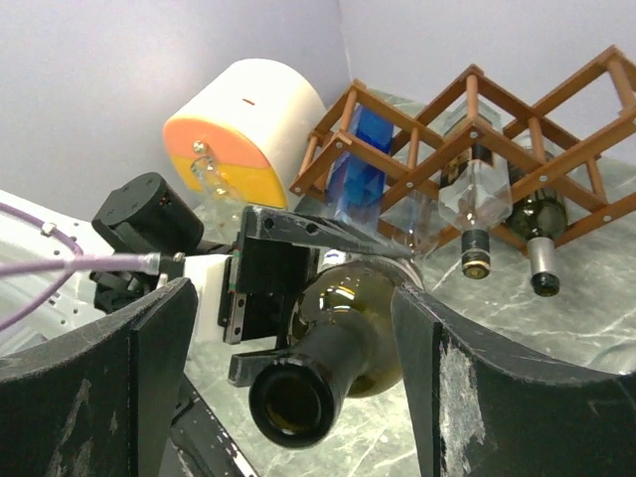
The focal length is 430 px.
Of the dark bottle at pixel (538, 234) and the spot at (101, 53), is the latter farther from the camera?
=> Yes.
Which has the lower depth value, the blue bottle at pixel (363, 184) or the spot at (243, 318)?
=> The spot at (243, 318) is closest.
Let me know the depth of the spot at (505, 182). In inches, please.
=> Maybe 20.1in.
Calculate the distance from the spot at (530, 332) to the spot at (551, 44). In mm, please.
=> 442mm or so.
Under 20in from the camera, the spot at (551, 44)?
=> No.
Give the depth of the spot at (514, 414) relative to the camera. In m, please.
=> Approximately 0.061m.
